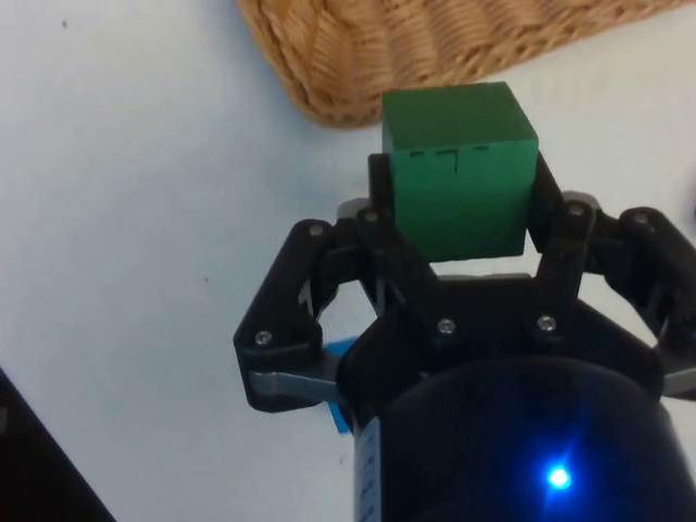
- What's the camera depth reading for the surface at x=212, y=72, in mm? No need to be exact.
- 394 millimetres
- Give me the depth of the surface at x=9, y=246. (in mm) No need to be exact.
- 453 millimetres
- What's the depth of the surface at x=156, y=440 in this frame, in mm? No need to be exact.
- 566 millimetres
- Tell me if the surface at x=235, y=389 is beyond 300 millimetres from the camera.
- Yes
